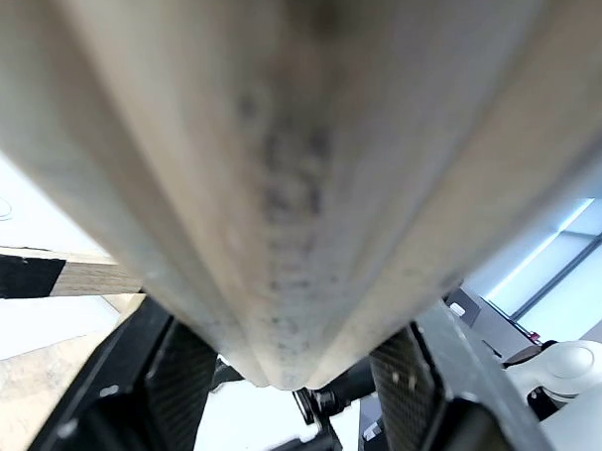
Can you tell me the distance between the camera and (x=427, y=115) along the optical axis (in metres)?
0.032

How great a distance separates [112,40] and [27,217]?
47.0cm

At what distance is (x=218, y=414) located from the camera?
1.060 feet

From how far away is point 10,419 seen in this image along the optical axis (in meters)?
0.187

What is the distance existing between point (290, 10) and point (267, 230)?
24 mm

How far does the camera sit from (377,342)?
0.070m

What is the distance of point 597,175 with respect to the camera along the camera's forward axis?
0.124 feet

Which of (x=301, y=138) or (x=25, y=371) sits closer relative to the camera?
(x=301, y=138)

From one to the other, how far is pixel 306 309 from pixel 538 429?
4.1cm

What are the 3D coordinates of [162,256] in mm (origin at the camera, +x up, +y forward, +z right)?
(-5, 47, -22)

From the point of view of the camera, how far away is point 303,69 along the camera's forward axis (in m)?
0.029

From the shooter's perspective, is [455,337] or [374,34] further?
[455,337]

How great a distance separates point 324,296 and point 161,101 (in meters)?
0.037

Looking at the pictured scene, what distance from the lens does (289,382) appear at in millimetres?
91

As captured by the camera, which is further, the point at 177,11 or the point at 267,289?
the point at 267,289

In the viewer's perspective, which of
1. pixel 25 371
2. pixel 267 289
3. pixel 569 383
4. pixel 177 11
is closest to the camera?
pixel 177 11

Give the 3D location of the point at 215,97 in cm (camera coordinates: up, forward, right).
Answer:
(1.2, 3.0, -0.8)

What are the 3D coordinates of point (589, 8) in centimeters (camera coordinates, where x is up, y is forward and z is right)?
(2.0, 2.8, 2.6)

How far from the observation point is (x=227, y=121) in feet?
0.104

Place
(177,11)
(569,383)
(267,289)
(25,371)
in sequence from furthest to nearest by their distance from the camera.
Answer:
(569,383), (25,371), (267,289), (177,11)

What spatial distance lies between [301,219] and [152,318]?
0.045 metres

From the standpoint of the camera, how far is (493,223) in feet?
0.138

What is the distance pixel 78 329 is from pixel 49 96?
32.0cm
